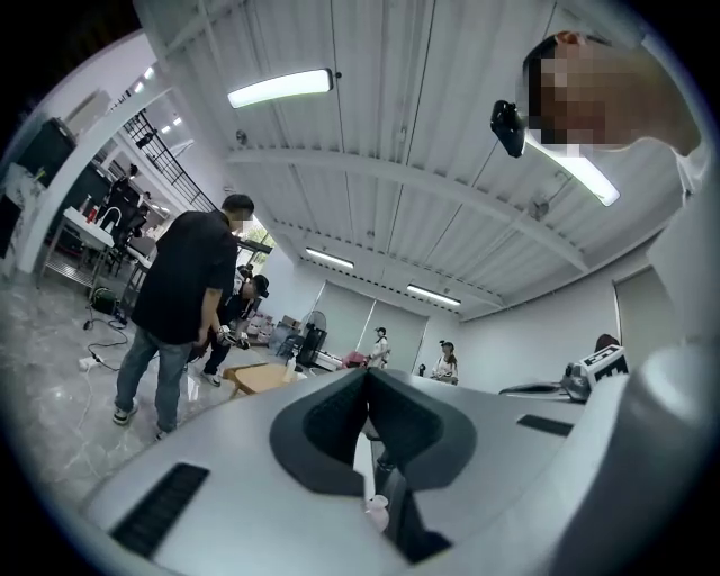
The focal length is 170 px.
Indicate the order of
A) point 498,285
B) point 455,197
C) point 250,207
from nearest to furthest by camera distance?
point 250,207
point 455,197
point 498,285

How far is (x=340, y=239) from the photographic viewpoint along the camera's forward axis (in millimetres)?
3405

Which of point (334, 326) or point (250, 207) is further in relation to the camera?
point (334, 326)

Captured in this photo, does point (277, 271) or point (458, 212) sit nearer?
point (458, 212)

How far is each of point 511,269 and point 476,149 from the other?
2.030 m

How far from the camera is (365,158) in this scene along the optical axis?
1.589 m

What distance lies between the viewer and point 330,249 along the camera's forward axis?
3819 mm

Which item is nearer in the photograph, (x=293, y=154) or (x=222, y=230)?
(x=222, y=230)

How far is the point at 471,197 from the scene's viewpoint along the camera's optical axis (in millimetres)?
1404

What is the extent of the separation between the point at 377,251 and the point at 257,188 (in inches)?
104.36

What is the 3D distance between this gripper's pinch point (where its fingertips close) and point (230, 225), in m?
1.176

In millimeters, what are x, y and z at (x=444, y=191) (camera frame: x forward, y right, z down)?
(1454, 805, -926)

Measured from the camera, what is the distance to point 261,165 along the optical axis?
210.4 centimetres

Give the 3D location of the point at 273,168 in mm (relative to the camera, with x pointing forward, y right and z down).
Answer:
(2107, -1353, -1792)

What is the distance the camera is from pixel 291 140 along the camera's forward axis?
1.610 m

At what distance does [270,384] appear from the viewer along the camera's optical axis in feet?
4.214

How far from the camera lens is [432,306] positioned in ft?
15.284

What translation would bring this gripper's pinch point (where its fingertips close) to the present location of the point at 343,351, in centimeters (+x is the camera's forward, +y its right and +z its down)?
(444.0, -54.7, 179.0)

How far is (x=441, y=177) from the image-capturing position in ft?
4.848

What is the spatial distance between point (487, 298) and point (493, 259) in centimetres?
118.4

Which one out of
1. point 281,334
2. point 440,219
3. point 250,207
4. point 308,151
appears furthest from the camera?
point 281,334

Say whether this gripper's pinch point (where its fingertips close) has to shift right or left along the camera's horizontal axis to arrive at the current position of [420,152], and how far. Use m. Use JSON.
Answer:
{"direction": "right", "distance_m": 0.549}

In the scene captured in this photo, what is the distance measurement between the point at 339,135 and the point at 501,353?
4436 millimetres

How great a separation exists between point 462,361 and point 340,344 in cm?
333.1

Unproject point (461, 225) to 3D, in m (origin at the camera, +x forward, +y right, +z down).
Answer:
(1.977, 1.293, -0.790)

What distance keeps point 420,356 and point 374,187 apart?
421.4 centimetres

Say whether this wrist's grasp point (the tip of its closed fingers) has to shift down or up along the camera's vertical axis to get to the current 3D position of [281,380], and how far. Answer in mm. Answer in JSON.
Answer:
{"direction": "down", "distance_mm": 899}
